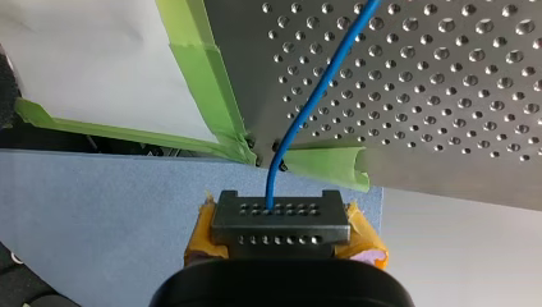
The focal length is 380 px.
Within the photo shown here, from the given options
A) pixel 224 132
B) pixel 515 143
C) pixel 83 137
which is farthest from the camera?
pixel 83 137

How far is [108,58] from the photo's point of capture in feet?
1.191

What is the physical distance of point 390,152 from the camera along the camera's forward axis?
1.103ft

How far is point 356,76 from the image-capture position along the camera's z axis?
280 mm

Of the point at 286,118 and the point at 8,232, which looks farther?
the point at 8,232

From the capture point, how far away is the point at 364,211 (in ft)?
1.480

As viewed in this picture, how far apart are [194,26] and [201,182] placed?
0.221 m

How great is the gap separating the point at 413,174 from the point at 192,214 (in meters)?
0.293

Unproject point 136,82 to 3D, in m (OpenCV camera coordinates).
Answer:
(-0.132, -0.079, 0.373)

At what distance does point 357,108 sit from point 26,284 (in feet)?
2.462

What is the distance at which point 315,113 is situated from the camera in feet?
1.065

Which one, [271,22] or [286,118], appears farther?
[286,118]

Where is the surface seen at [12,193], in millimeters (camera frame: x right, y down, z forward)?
(-382, 43, 565)

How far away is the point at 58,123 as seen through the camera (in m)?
0.504

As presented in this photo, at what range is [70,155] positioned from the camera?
0.486 metres

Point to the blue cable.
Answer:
[312,96]

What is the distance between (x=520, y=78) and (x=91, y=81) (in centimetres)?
38.2

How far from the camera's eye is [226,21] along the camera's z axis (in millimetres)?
277
